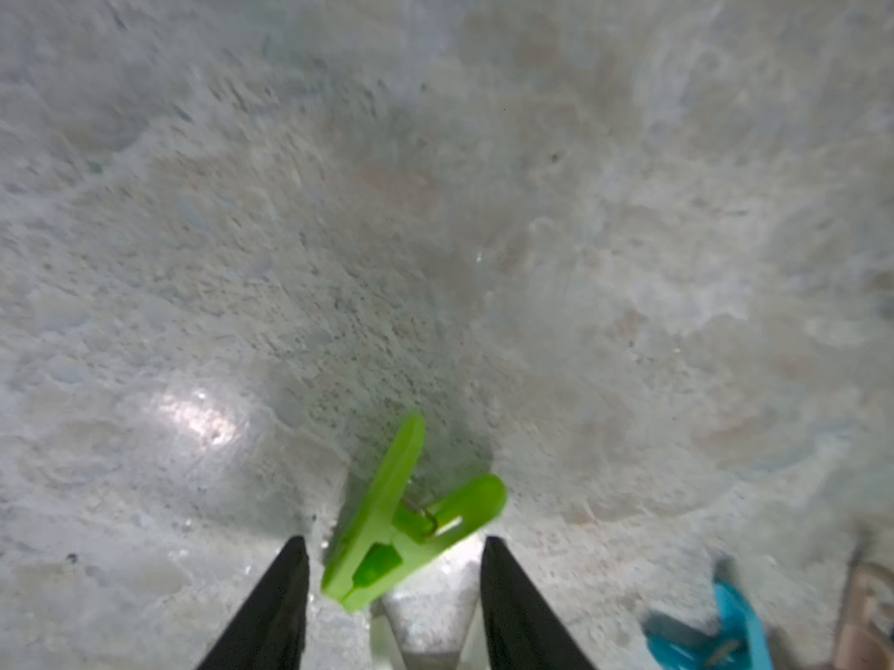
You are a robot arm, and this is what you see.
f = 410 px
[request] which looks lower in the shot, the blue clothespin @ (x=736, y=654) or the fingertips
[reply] the blue clothespin @ (x=736, y=654)
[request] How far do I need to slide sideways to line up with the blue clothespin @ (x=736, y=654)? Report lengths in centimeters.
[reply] right: 9.9
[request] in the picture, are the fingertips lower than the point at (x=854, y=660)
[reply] no
